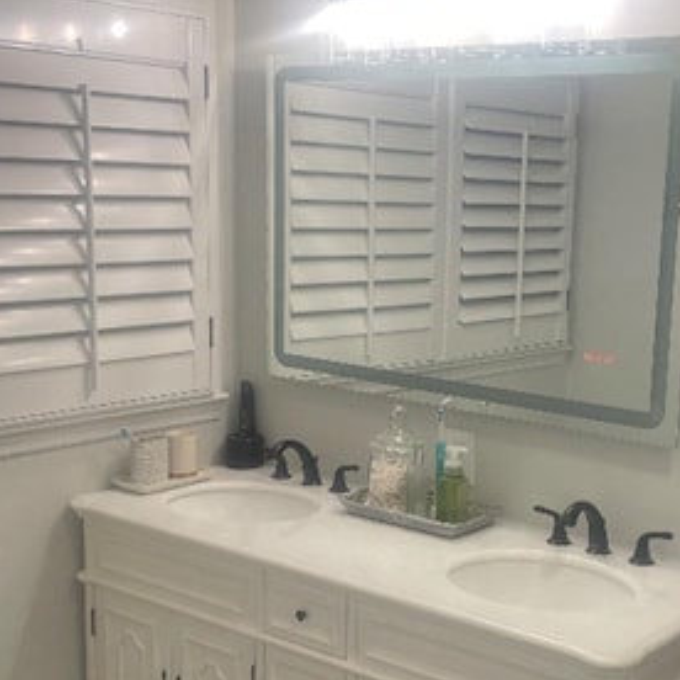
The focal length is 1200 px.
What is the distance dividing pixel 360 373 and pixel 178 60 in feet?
2.70

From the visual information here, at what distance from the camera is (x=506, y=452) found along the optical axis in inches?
99.8

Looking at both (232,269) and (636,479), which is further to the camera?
(232,269)

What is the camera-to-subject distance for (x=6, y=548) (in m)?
2.68

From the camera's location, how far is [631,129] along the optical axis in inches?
88.6

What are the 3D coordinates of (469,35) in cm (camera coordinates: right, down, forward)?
(27, -63, 251)

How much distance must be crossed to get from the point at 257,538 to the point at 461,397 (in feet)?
1.74

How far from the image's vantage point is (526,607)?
227cm

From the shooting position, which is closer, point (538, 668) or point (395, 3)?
point (538, 668)

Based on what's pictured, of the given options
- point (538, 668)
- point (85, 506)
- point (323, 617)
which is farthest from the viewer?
point (85, 506)

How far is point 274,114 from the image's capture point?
288cm

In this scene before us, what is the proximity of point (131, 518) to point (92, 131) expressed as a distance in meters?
0.83

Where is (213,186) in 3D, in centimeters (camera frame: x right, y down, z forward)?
(-30, -36, 294)

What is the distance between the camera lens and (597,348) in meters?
2.34

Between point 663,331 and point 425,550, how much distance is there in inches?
25.1

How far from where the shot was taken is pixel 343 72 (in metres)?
2.74

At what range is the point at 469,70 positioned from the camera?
2518 mm

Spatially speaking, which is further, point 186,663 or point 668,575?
point 186,663

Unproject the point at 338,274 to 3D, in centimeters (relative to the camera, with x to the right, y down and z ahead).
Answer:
(0, -15, 283)

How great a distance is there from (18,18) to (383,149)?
79 cm

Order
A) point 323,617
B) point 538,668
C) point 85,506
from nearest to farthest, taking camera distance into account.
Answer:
point 538,668, point 323,617, point 85,506

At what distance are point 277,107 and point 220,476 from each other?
886mm

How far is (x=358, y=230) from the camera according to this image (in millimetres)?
2788
